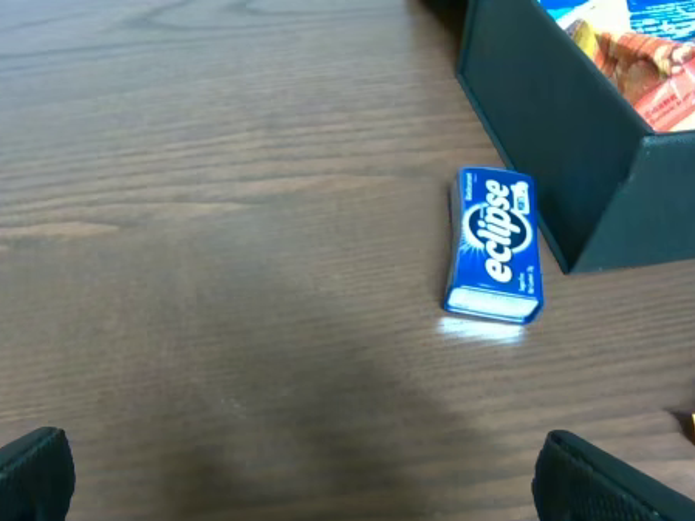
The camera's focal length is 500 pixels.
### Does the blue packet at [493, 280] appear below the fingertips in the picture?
no

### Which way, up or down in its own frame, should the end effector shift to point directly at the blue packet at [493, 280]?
down

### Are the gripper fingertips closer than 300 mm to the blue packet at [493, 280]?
yes

